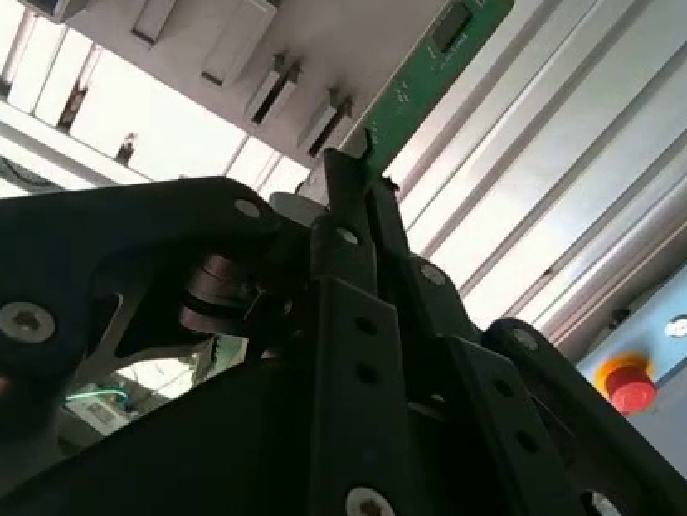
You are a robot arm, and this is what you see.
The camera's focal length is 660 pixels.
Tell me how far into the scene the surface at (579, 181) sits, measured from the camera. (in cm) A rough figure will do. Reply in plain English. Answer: The surface at (579, 181) is at a depth of 41 centimeters.
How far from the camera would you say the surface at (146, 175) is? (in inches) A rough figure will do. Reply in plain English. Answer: The surface at (146, 175) appears at a camera distance of 16 inches.
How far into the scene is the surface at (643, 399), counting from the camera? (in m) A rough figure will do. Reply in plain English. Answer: The z-distance from the camera to the surface at (643, 399) is 0.43 meters.
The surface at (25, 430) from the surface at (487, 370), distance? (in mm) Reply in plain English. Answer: The surface at (25, 430) and the surface at (487, 370) are 64 millimeters apart.
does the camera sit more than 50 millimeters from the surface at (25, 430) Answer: Yes.
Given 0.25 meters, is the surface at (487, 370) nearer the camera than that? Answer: Yes.
